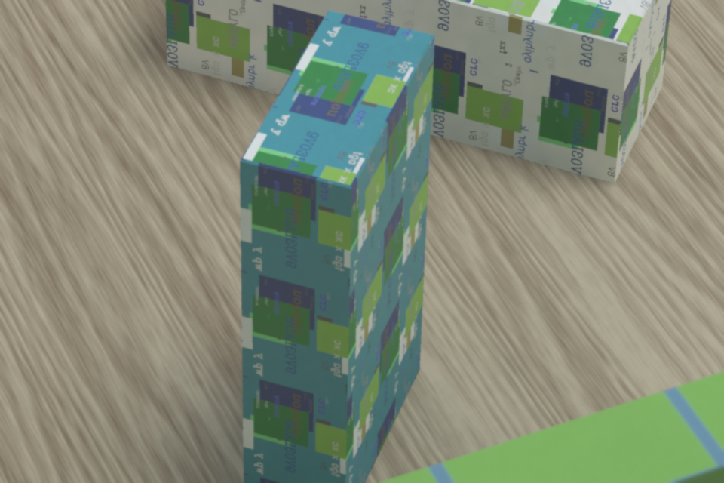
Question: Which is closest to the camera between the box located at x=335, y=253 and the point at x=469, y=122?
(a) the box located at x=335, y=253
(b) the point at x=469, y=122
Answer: a

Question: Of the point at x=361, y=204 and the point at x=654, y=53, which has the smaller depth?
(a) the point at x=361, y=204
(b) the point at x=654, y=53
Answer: a

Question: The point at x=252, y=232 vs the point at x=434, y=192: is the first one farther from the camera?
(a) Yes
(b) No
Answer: b

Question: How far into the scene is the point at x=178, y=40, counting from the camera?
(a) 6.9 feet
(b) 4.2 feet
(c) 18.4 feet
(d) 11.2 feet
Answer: b

